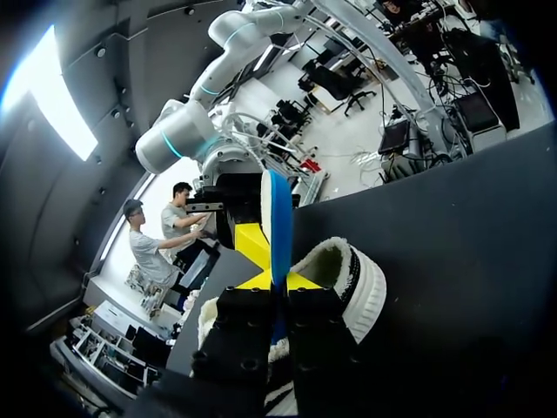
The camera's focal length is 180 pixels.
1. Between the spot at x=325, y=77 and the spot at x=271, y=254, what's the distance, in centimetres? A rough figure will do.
Approximately 297 centimetres.
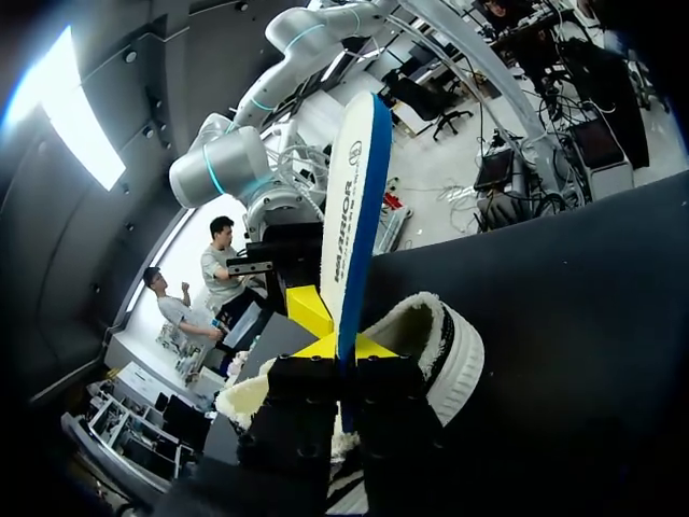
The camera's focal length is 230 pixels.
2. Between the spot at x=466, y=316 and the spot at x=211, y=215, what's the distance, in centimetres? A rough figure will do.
Approximately 470 centimetres.
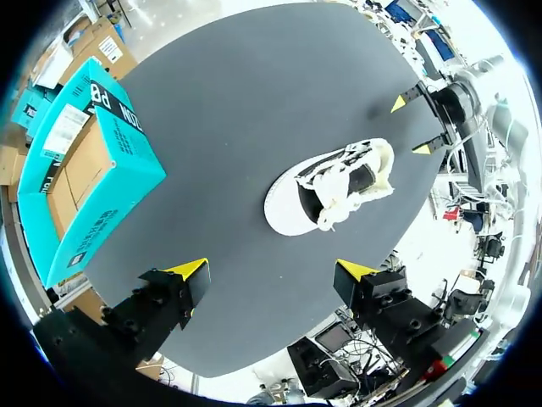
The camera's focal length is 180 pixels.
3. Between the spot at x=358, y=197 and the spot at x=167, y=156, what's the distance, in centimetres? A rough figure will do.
Approximately 30 centimetres.
